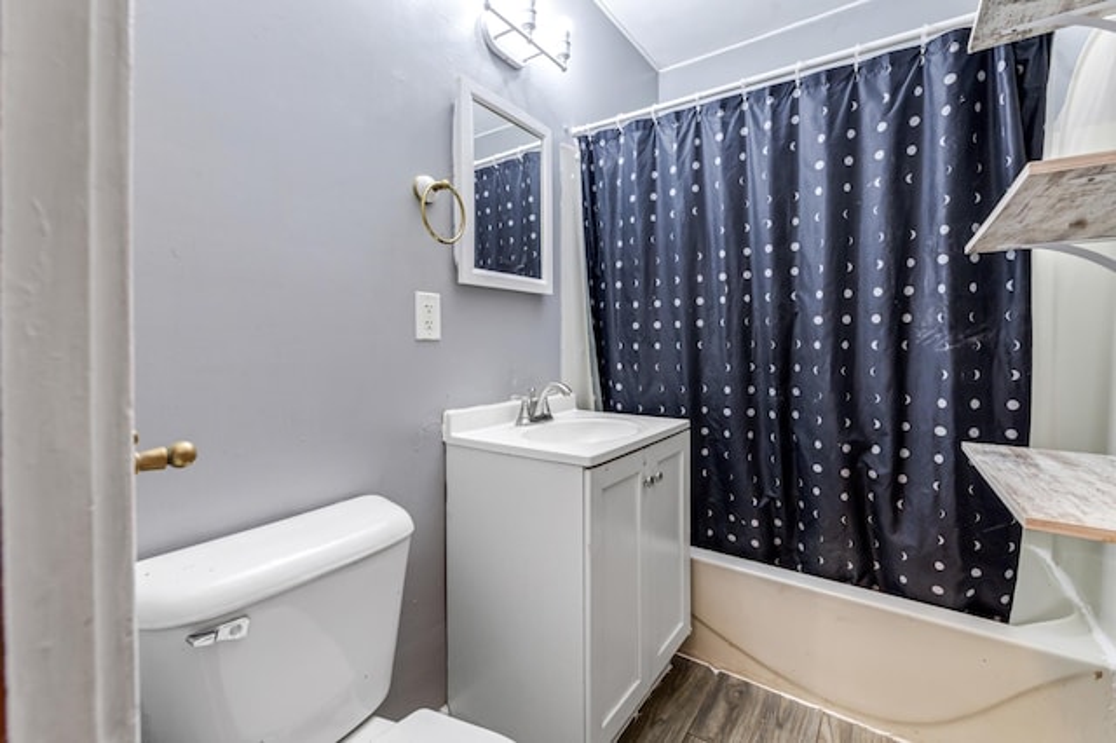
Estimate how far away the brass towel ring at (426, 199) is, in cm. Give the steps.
Endpoints: (430, 176), (451, 246)
Physical span ≈ 19.0 cm
Apparent span = √((451 - 430)² + (246 - 176)²) = 73 px
Focal length ≈ 490 px
Depth = focal length · physical span / apparent span = 490 · 19.0 / 73 = 127.5 cm
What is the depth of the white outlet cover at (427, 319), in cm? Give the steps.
Endpoints: (428, 291), (427, 341)
Physical span ≈ 13.2 cm
Apparent span = √((428 - 427)² + (341 - 291)²) = 50 px
Depth = focal length · physical span / apparent span = 490 · 13.2 / 50 = 129.4 cm
